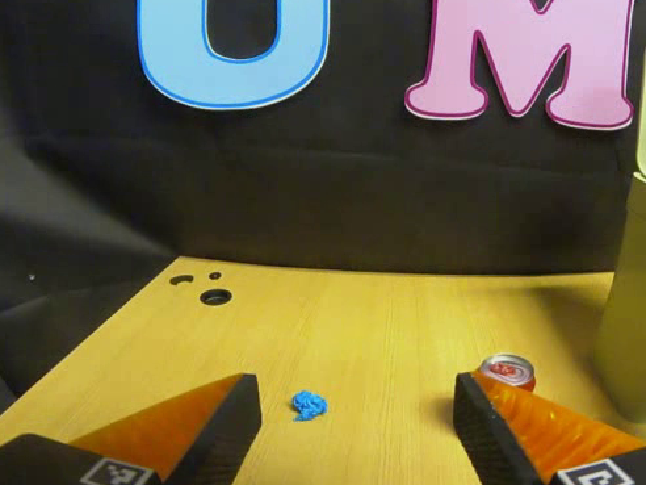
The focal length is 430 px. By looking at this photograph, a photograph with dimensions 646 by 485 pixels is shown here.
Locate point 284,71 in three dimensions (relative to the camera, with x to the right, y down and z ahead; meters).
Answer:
(-0.058, -0.266, 0.536)

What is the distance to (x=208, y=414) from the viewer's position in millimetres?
127

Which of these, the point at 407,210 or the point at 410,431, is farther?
the point at 407,210

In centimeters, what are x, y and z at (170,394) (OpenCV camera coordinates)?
(-18.8, 21.5, 46.2)

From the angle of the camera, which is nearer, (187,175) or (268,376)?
(268,376)

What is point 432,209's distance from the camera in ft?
2.095

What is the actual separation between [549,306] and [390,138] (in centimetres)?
40.6

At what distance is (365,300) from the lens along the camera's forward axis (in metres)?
0.674

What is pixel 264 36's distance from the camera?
51.4 centimetres

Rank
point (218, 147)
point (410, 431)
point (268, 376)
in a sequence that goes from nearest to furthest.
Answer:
point (410, 431), point (268, 376), point (218, 147)

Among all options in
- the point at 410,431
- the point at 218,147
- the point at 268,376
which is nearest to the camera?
the point at 410,431

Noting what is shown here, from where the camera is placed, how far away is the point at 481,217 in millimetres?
634

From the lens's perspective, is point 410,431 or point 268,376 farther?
point 268,376

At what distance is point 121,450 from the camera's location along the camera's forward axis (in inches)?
3.89

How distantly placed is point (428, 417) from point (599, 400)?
0.734 feet

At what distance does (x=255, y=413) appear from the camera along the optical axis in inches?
6.21

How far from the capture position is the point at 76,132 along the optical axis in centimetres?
61.6

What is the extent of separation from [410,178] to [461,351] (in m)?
0.297

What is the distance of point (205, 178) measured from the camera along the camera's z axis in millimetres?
653

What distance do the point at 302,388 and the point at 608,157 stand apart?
58.9 cm

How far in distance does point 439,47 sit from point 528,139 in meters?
0.203

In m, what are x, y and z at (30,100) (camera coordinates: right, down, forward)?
(-0.537, -0.265, 0.584)

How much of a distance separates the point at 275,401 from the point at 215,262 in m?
0.391
